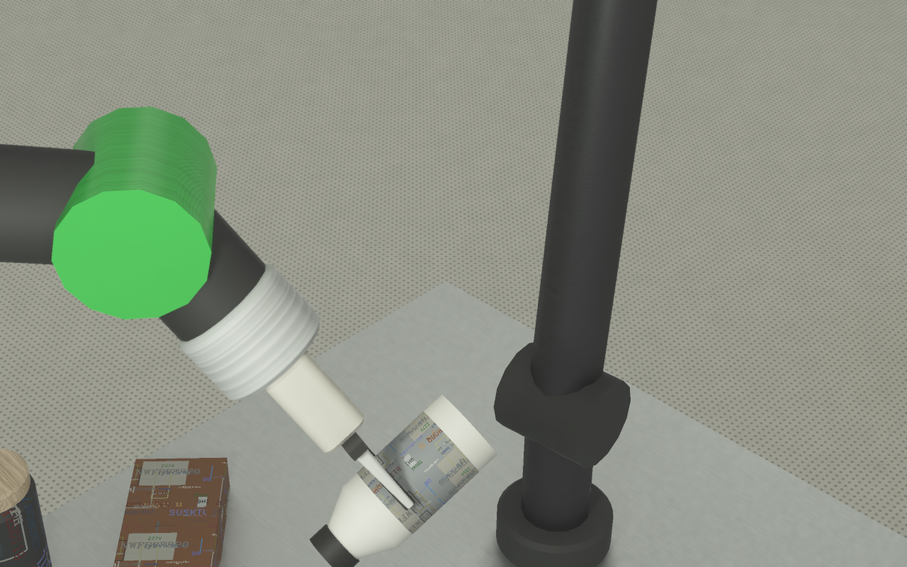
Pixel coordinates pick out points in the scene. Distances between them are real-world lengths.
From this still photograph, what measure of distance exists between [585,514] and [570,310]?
206 millimetres

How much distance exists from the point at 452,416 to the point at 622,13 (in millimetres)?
285

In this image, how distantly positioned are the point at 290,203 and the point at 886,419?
1.37 m

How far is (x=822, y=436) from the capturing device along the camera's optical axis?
2.68m

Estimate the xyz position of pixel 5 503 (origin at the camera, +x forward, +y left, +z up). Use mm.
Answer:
(1055, 320, -157)

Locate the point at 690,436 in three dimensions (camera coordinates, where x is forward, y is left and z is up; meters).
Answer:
(1.327, -0.213, -0.137)

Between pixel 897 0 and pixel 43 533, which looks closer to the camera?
pixel 43 533

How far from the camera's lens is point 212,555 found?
1.15 metres

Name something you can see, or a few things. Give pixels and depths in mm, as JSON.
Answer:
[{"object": "bottle", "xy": [419, 470], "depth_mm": 863}]

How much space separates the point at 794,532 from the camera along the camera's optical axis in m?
1.23

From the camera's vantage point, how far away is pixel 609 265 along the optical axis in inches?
41.33

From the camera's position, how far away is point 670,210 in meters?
3.31

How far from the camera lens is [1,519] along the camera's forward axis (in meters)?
1.06

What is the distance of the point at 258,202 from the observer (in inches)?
130.60

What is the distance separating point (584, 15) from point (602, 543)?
44.4 cm

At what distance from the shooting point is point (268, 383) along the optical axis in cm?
82.0

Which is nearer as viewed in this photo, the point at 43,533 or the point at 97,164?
the point at 97,164
